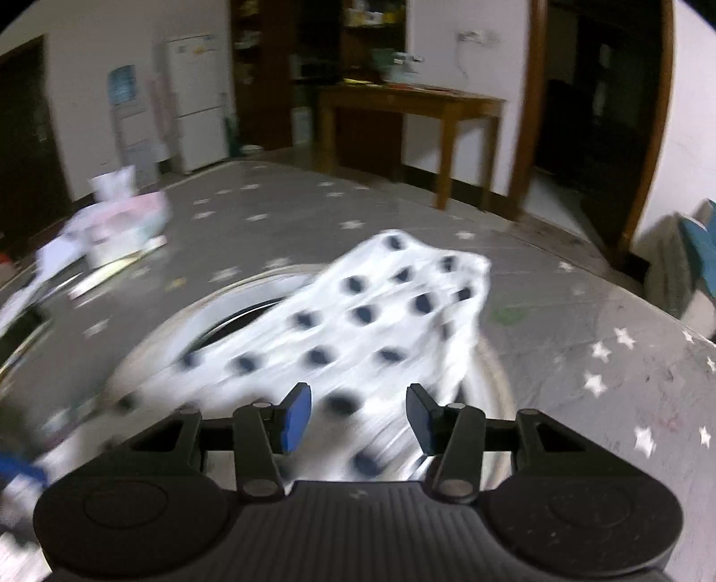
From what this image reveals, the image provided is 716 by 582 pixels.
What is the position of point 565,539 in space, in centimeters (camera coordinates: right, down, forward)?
(3.4, 3.7, 3.7)

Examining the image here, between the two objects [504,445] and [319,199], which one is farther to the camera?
[319,199]

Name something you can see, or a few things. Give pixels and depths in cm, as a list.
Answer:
- wooden side table (415, 103): 118.7 cm
- garment (358, 323): 26.6 cm

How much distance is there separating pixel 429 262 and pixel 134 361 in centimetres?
28.7

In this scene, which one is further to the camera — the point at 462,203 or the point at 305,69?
the point at 305,69

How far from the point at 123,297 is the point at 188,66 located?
3.282m

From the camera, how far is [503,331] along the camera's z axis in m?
0.295

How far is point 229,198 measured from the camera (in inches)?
20.31

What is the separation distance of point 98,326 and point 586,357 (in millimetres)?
497

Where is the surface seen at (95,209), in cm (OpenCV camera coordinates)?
(-42.4, -16.9, 39.1)

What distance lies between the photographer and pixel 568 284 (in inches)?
13.71

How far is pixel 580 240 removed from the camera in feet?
5.776

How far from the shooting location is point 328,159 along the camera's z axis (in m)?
1.715

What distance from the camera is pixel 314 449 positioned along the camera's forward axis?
0.183 meters

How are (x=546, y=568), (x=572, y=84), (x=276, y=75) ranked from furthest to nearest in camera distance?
(x=276, y=75) > (x=572, y=84) > (x=546, y=568)

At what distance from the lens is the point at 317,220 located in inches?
17.46

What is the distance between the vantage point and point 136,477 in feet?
0.169

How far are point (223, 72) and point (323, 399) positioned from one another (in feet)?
13.025
